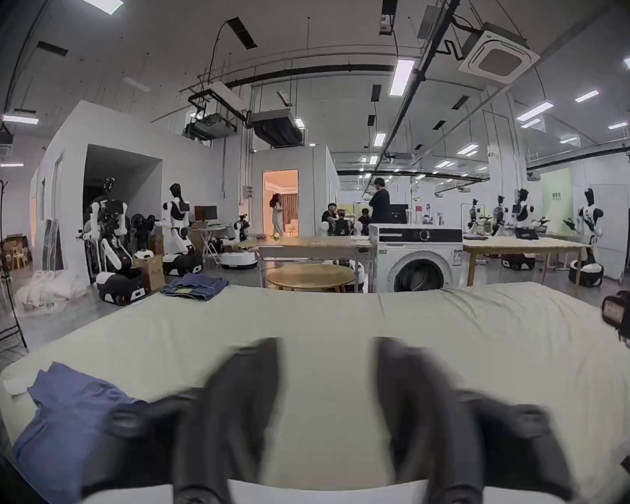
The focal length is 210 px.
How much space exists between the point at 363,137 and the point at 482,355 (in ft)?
29.955

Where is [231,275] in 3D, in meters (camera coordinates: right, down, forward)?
(-1.371, 0.393, 3.347)

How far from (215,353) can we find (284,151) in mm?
6572

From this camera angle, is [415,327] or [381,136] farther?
[381,136]

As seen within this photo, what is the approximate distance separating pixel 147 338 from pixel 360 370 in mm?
575

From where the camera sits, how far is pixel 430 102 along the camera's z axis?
5.733 metres

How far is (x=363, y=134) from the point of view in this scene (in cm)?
787.4

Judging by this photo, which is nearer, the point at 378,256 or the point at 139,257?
the point at 378,256

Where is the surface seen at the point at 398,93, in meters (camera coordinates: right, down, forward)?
(1.635, -3.137, 3.286)

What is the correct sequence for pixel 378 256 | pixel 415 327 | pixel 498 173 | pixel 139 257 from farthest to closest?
pixel 498 173
pixel 139 257
pixel 378 256
pixel 415 327

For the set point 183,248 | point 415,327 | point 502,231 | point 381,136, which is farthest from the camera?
point 381,136

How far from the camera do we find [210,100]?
4184mm

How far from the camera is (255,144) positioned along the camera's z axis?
20.461ft

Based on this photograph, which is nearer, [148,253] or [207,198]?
[148,253]

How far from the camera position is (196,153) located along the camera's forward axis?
4.816m

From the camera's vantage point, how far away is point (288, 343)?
1.748 feet

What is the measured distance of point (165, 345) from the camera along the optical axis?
452 mm

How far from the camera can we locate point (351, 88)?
552.2 centimetres

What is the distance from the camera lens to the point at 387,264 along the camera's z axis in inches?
50.21

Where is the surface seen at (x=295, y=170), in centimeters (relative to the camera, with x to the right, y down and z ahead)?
(-59.1, -243.7, 612.6)

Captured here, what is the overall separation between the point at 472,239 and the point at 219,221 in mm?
5947

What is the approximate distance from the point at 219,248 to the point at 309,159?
12.335ft

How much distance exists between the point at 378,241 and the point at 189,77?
228.97 inches
